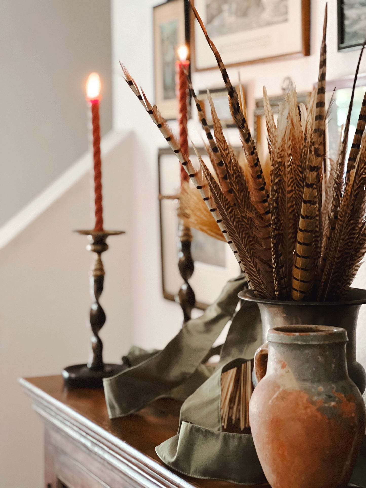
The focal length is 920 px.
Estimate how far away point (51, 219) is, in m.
2.255
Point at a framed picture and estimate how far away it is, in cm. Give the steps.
Position in the image: (201, 248)
Edge pixels: (160, 150), (209, 303)
Size in pixels = √((209 − 160)² + (303 − 150)²) = 161 px
True size ≈ 35.5 cm
Depth = focal length × true size ÷ size in pixels = 920 × 35.5 ÷ 161 = 202.9 cm
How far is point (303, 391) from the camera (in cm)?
100.1
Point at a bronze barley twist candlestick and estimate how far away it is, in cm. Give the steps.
Position in the image: (96, 321)
Edge pixels: (89, 387), (100, 232)
Size in pixels = √((100 − 89)² + (387 − 232)²) = 155 px
True size ≈ 26.2 cm
Depth = focal length × true size ÷ size in pixels = 920 × 26.2 ÷ 155 = 155.5 cm
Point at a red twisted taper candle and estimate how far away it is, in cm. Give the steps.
Position in the image: (96, 148)
Edge pixels: (93, 73), (99, 231)
Size in pixels = √((99 − 93)² + (231 − 73)²) = 158 px
True size ≈ 27.1 cm
Depth = focal length × true size ÷ size in pixels = 920 × 27.1 ÷ 158 = 157.8 cm
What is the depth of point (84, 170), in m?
2.301
